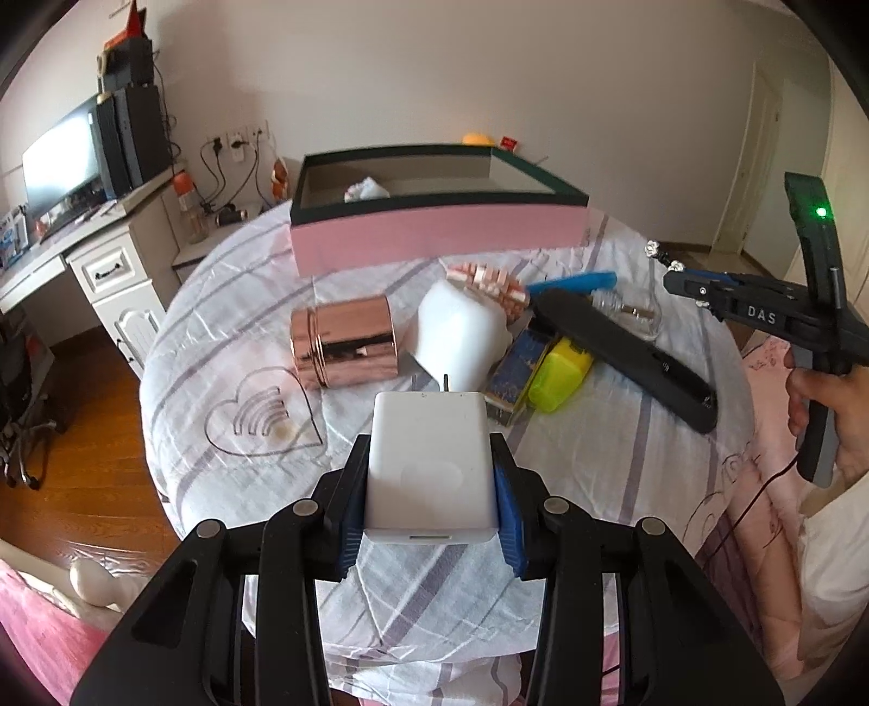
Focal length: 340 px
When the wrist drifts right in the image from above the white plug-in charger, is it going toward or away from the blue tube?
Toward
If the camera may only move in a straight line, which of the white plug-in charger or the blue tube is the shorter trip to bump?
The white plug-in charger
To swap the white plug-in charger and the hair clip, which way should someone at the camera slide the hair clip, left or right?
Left
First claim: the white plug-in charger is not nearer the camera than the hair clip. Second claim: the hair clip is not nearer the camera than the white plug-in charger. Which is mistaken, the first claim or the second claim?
The first claim
